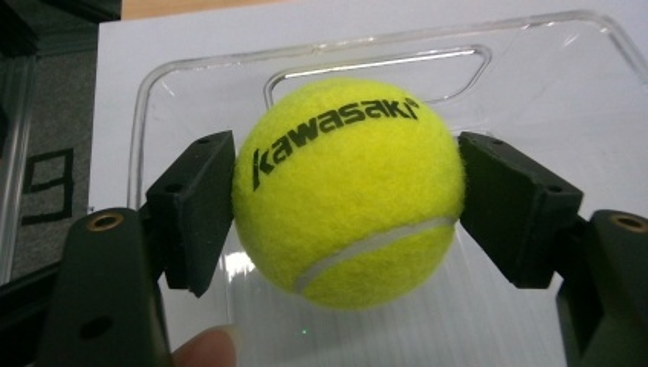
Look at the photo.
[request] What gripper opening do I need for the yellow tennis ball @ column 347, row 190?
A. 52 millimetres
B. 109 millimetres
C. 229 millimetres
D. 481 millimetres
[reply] A. 52 millimetres
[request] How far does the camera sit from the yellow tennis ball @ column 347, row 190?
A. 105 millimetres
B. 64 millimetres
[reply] B. 64 millimetres
